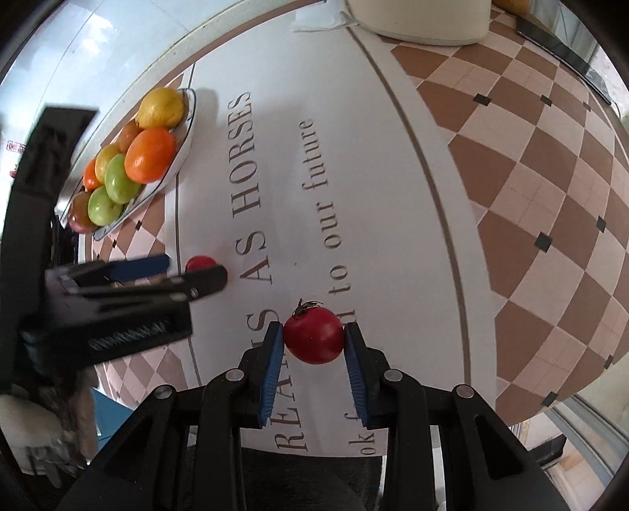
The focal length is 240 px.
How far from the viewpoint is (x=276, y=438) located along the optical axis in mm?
170

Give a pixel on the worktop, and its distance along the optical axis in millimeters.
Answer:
(393, 220), 152 millimeters

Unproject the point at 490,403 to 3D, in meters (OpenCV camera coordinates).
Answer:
(0.128, 0.098, 0.119)

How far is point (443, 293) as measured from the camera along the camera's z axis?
0.138m

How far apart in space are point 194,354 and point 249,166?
0.593ft

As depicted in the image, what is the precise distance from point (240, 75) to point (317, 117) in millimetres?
143

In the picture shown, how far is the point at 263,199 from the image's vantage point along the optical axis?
186 millimetres

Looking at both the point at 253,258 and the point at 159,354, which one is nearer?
the point at 253,258

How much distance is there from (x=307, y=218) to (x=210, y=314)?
0.118 meters

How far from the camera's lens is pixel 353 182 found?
0.532 feet

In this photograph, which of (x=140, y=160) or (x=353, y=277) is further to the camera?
(x=140, y=160)

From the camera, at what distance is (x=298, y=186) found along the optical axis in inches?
6.94

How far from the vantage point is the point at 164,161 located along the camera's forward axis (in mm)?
198

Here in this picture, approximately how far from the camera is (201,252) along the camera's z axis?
206 millimetres

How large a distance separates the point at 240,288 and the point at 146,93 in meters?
0.463

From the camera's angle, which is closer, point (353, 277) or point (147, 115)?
point (353, 277)

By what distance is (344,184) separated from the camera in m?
0.164

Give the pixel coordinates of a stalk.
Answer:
(302, 306)

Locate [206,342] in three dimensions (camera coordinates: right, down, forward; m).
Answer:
(-0.096, 0.068, 0.199)
